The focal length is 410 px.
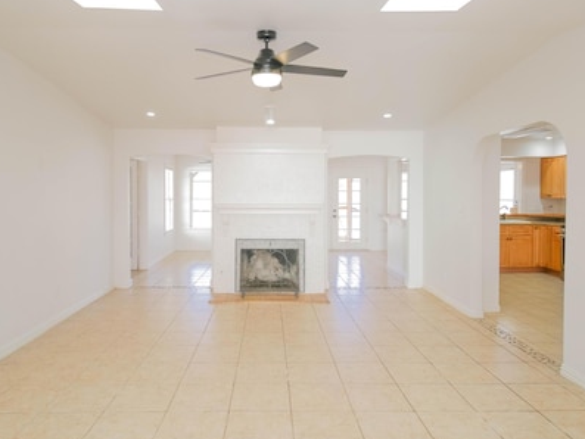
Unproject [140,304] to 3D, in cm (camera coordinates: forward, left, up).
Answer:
(532, 203, -112)

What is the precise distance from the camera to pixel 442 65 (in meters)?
4.04

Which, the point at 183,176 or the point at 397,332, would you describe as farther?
the point at 183,176

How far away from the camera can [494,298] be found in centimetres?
525

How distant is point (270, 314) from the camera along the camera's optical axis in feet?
16.6

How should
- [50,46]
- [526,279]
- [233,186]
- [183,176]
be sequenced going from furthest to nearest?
[183,176]
[526,279]
[233,186]
[50,46]

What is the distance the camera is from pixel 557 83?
3393 mm

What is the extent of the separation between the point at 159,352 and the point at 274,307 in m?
1.94

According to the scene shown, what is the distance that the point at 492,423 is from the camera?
271 centimetres

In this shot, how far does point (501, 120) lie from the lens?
4.25 metres

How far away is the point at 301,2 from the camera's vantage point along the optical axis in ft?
8.99

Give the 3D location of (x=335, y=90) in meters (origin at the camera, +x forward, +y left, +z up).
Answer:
(4.65, -0.47, 1.48)

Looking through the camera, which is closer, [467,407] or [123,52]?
[467,407]

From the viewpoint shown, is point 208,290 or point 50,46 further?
point 208,290

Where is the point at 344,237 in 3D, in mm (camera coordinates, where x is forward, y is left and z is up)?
(10342, -1265, -453)

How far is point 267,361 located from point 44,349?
2.11m

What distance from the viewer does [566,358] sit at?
3419 millimetres

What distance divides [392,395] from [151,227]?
6.11 m

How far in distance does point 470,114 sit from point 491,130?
1.67 ft

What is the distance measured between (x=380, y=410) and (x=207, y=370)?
4.71 feet

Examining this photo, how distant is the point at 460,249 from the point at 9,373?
494 centimetres

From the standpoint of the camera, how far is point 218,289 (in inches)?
227

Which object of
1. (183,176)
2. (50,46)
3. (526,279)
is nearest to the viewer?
(50,46)
